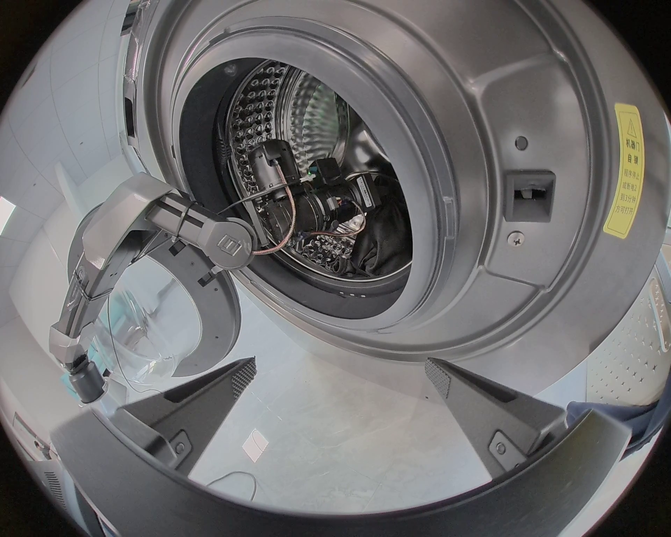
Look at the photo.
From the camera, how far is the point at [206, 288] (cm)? 29 centimeters
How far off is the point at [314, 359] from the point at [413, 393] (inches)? 13 inches
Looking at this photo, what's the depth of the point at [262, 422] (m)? 0.44 meters
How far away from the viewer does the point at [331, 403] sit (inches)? 17 inches
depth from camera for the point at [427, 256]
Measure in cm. 9 centimeters
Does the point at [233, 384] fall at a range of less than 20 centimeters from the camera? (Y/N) Y
